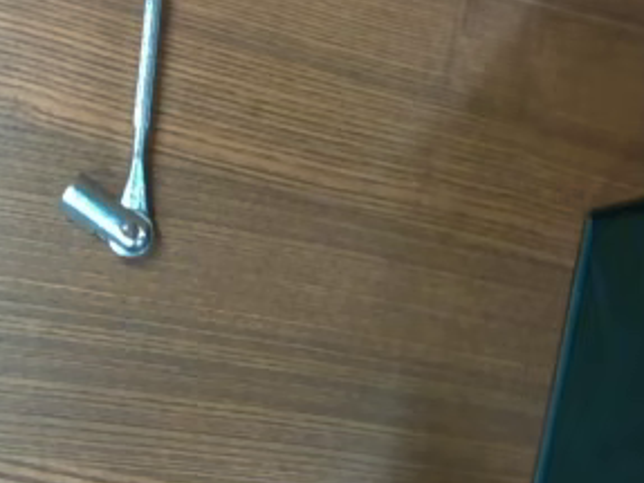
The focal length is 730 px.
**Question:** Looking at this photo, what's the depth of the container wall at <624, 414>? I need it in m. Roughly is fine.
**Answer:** 0.28

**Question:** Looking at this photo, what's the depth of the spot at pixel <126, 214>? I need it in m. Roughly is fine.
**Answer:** 0.25

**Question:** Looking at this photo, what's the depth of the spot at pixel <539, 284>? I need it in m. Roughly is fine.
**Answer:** 0.32

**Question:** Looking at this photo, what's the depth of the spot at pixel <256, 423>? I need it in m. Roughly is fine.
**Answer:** 0.28

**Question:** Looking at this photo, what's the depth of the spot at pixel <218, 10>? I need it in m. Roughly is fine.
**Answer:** 0.29

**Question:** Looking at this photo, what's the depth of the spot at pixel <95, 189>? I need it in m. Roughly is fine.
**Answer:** 0.25

